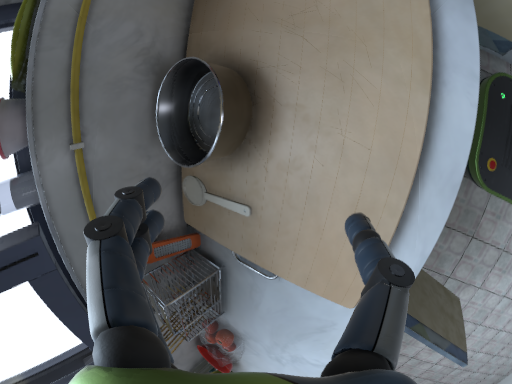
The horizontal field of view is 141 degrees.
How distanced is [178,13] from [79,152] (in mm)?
363

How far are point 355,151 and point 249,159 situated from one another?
0.175m

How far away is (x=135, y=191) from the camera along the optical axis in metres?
0.095

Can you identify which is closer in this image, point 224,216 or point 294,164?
point 294,164

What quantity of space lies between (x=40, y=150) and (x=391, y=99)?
1.753 feet

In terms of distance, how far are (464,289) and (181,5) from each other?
176.2 centimetres

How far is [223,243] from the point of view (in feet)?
1.497

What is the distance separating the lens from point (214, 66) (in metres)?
0.267

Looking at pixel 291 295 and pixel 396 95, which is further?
pixel 291 295

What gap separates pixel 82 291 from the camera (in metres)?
0.322

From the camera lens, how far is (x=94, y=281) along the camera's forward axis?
4.1 cm

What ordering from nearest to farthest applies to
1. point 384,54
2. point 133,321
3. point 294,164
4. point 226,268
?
point 133,321 → point 384,54 → point 294,164 → point 226,268

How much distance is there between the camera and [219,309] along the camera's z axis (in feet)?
1.944

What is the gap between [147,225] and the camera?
0.110 m

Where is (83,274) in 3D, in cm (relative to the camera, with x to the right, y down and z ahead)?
(-39.0, 18.7, 32.9)

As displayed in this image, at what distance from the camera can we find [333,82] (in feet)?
0.771

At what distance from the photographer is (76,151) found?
0.860ft

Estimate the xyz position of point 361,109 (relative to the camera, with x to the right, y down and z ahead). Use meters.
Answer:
(0.134, -0.104, 0.225)

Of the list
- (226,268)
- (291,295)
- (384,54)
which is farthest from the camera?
(226,268)

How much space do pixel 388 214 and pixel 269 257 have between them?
0.232 metres

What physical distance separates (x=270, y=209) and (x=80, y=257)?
420 millimetres

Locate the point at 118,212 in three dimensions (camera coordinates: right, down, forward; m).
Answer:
(-0.059, 0.009, 0.075)

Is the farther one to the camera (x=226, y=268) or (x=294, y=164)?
(x=226, y=268)
